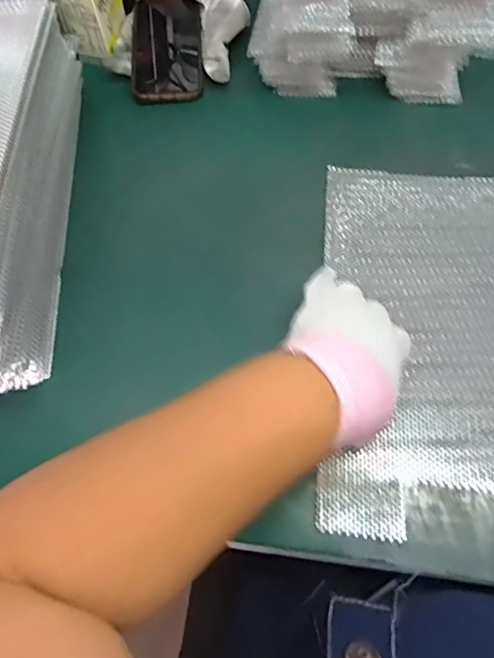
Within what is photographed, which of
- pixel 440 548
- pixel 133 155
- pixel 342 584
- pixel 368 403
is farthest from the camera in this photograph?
pixel 133 155

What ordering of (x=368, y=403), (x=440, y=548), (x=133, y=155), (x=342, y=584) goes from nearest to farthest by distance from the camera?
(x=368, y=403) < (x=440, y=548) < (x=342, y=584) < (x=133, y=155)

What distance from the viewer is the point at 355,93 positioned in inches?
21.49

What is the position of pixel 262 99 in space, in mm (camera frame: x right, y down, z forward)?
(18, -266, 561)

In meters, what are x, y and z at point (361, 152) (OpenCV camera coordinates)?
(0.126, -0.196, 0.550)

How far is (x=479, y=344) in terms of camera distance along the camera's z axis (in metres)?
0.442

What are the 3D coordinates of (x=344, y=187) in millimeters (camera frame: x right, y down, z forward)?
(96, -142, 499)

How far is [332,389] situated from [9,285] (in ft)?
0.811

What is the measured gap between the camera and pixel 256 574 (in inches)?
20.20

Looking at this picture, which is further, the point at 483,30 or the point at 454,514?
the point at 483,30

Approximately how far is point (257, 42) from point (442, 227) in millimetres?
283

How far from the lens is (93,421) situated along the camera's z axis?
0.448 metres

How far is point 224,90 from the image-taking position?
56.3 centimetres

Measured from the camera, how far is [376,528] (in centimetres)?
39.9

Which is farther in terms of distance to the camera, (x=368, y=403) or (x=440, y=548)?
(x=440, y=548)

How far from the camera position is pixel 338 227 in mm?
477

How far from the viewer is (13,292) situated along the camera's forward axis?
1.263 feet

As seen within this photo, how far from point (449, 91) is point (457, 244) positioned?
190 millimetres

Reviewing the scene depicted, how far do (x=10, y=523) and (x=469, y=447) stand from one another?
1.071 ft

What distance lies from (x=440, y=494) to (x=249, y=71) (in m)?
0.459

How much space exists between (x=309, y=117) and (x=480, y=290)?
0.862ft

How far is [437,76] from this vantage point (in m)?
0.514
